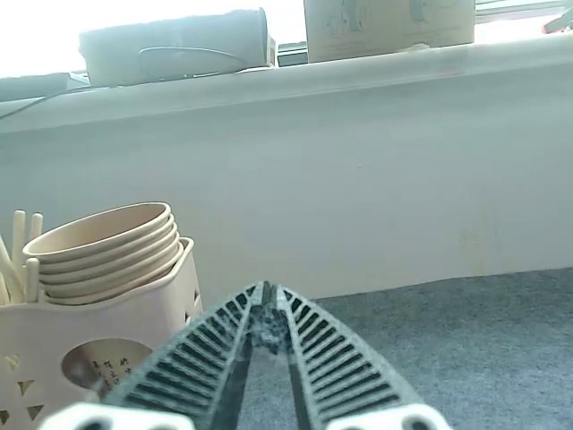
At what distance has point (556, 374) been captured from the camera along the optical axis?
1.062 feet

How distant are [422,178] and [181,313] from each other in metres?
0.336

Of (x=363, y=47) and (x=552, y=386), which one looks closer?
(x=552, y=386)

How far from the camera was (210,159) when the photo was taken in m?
0.449

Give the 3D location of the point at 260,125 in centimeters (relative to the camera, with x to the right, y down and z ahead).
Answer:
(-4.0, -9.8, 44.0)

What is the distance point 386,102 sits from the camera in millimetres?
436

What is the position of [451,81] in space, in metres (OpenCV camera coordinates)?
(0.164, -0.143, 0.430)

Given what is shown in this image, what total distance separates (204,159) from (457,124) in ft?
0.922

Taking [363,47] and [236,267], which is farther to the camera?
[236,267]

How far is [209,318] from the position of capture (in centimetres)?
11.2

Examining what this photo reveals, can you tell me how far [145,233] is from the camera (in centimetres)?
19.9

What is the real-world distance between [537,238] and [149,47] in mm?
483

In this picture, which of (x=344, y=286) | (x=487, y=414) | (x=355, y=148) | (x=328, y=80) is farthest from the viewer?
(x=344, y=286)

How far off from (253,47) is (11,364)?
316mm

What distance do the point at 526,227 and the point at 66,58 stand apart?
0.812 m

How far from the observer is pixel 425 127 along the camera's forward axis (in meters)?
0.446

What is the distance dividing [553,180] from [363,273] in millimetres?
244

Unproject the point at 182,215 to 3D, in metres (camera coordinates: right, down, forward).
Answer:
(-0.132, 0.000, 0.466)

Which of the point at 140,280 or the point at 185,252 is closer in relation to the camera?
the point at 140,280

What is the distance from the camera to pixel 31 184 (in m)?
0.450

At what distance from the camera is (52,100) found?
40.4cm

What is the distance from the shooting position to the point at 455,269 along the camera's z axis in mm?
496

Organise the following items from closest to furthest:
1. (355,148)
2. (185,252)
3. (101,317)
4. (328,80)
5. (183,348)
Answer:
(183,348)
(101,317)
(185,252)
(328,80)
(355,148)
